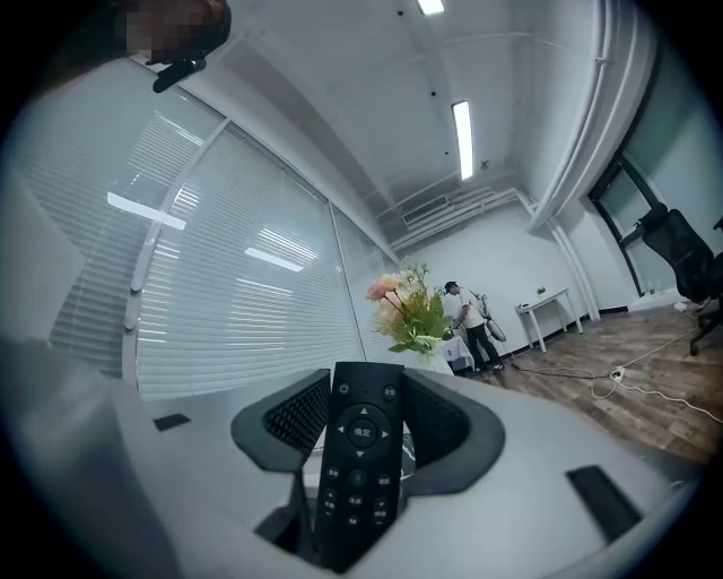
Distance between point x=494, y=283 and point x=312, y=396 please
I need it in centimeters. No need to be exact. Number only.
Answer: 350
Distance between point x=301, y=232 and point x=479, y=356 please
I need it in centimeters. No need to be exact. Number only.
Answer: 315
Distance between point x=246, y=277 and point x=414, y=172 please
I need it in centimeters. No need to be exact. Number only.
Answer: 299
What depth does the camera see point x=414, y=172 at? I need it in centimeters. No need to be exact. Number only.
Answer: 251
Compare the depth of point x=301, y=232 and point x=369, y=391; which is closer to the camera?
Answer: point x=369, y=391
